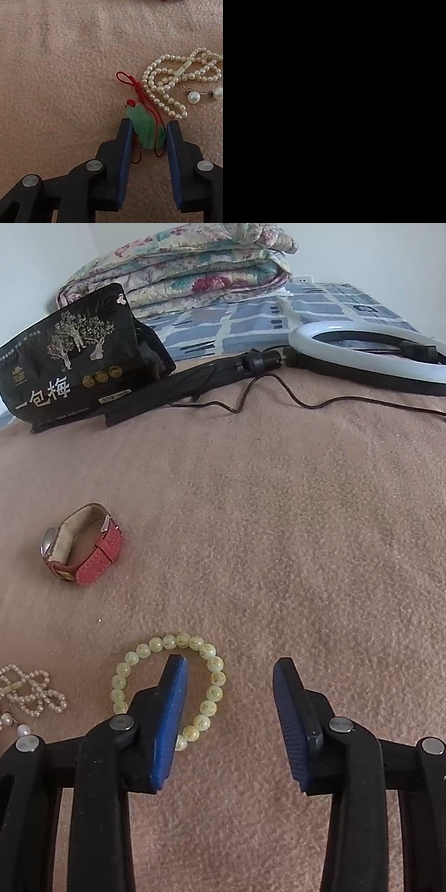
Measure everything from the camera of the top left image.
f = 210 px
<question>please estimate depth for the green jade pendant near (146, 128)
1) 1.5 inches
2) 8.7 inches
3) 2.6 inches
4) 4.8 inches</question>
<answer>4</answer>
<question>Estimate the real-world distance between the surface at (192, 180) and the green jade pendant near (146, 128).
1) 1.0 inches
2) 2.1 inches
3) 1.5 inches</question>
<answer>2</answer>
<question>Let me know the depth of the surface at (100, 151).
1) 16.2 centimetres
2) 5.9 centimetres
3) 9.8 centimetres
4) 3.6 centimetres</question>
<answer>3</answer>
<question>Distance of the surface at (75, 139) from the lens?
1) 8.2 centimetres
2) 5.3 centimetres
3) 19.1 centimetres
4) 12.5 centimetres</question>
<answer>4</answer>
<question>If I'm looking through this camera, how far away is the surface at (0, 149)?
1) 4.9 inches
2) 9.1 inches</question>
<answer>1</answer>
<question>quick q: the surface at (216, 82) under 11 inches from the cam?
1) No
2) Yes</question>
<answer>2</answer>
